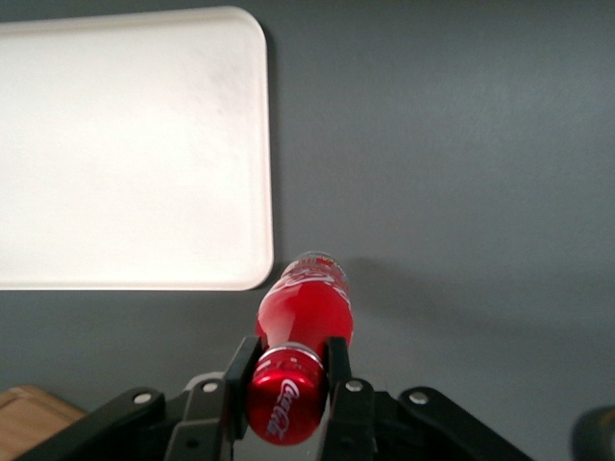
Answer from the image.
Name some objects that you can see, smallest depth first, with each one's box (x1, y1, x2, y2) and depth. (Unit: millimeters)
- white tray: [0, 8, 273, 290]; 377 mm
- brown wooden block: [0, 385, 86, 461]; 378 mm

